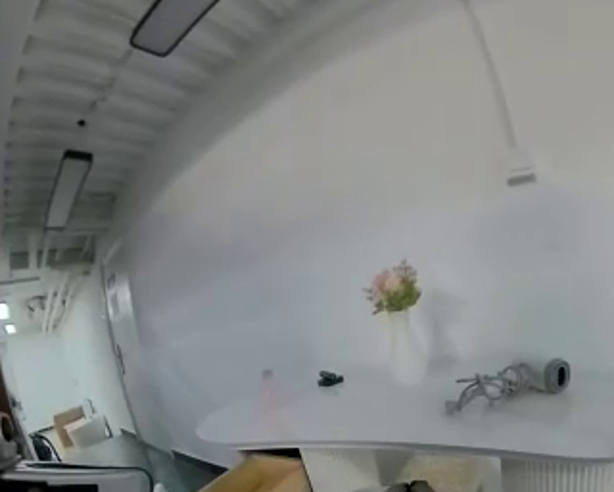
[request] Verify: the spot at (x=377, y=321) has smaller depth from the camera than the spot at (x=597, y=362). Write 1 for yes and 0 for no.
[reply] 0
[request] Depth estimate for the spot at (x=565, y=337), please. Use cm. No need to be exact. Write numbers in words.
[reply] fifty-seven centimetres
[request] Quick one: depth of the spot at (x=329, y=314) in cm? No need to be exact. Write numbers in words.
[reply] one hundred fifteen centimetres
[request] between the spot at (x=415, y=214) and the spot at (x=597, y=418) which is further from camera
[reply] the spot at (x=415, y=214)
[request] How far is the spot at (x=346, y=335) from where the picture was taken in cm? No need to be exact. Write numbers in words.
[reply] one hundred eight centimetres
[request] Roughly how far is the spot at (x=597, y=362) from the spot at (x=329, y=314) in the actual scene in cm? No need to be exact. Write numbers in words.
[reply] ninety-seven centimetres
